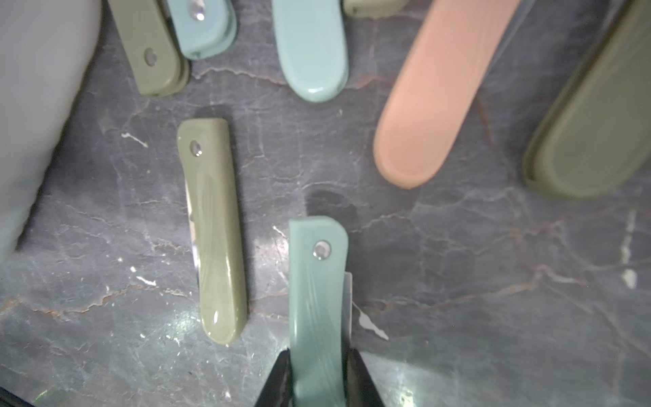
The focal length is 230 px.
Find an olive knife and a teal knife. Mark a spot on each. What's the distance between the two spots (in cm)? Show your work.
Olive knife: at (214, 229), depth ≈ 9.6 cm
Teal knife: at (317, 299), depth ≈ 8.3 cm
Difference in the image plane ≈ 4.9 cm
Depth difference = 9.6 - 8.3 = 1.3 cm
Straight-line distance = √(difference in the image plane² + depth difference²) = √(4.9² + 1.3²) = 5.1 cm
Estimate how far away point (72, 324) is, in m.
0.16
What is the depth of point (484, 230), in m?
0.08
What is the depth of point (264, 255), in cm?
10.4
